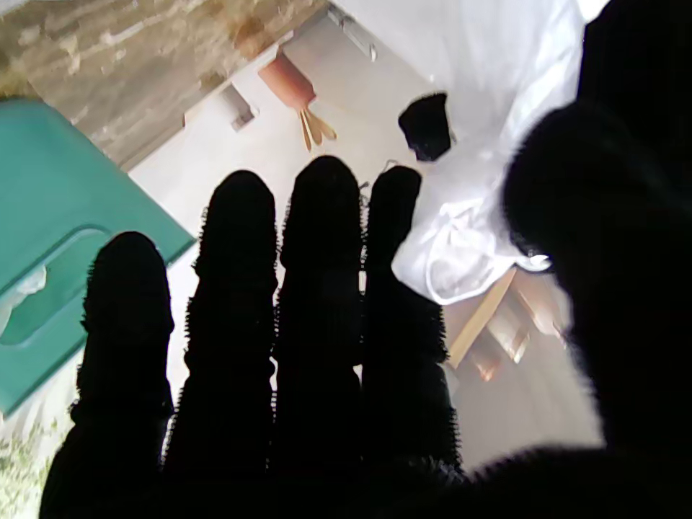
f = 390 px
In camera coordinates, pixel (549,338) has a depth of 933 millimetres.
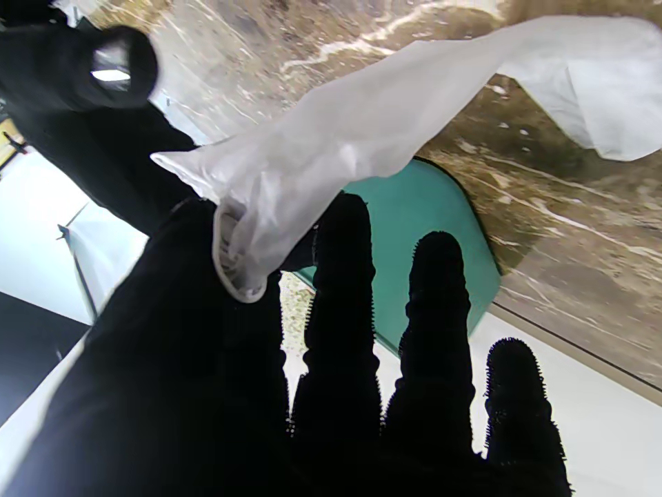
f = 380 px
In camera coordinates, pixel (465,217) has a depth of 339 millimetres.
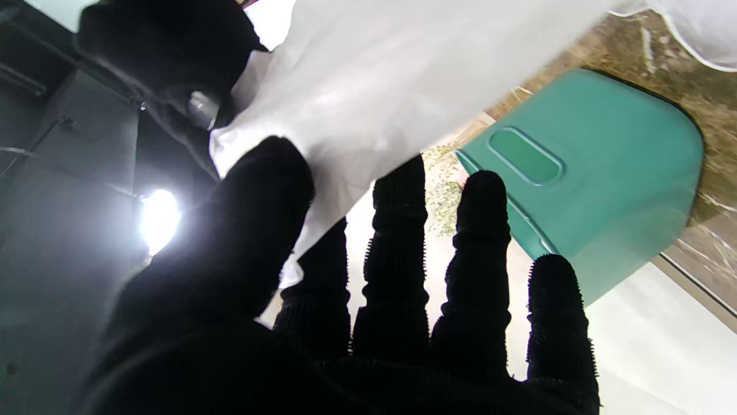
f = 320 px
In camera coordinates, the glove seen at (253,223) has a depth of 68 millimetres.
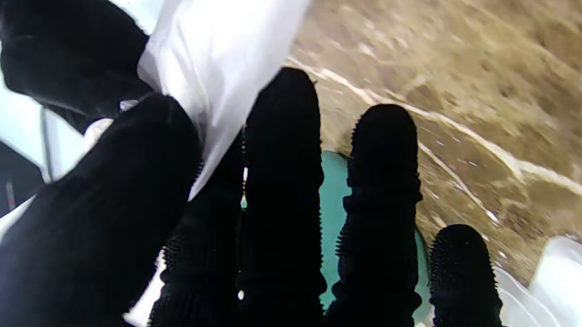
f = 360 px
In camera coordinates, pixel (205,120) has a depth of 102 millimetres.
